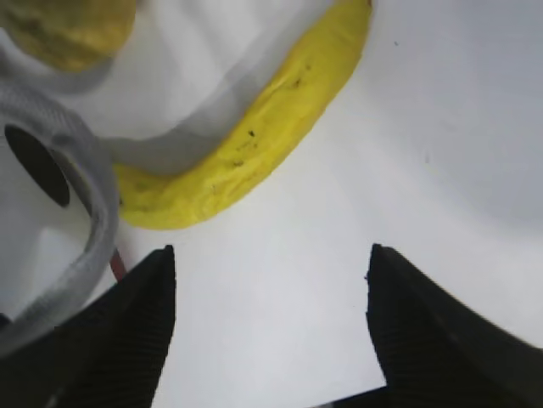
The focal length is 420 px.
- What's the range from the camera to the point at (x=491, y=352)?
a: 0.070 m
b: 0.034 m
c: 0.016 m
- a: 0.070 m
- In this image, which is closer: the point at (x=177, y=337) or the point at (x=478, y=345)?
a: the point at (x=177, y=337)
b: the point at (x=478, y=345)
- b: the point at (x=478, y=345)
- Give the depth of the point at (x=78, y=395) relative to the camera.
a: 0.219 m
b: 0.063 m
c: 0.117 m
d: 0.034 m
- b: 0.063 m
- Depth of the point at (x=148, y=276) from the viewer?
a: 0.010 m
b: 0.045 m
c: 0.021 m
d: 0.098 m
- d: 0.098 m
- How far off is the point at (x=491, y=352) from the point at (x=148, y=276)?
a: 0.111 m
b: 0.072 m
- b: 0.072 m
